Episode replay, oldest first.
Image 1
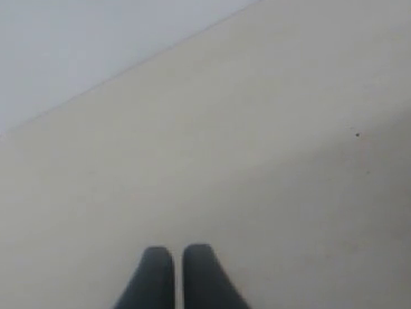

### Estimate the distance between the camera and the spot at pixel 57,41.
About 610 millimeters

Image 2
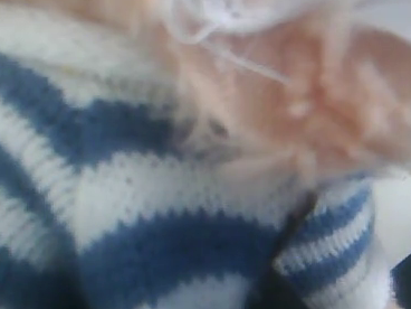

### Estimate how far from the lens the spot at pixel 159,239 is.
About 83 millimeters

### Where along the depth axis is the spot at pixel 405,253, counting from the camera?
About 310 millimeters

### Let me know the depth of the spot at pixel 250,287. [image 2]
About 89 millimeters

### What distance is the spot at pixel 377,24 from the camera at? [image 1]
About 466 millimeters

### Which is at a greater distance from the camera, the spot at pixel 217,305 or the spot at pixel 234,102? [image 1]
The spot at pixel 234,102

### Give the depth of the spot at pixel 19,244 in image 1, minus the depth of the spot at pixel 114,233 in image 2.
398 millimeters

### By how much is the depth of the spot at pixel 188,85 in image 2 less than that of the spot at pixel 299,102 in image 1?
350 millimeters

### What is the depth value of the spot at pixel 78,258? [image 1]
About 425 millimeters

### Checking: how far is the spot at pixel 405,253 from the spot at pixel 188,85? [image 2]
About 257 millimeters

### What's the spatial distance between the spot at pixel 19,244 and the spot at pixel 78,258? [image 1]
About 85 millimeters

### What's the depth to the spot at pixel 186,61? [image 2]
About 87 millimeters

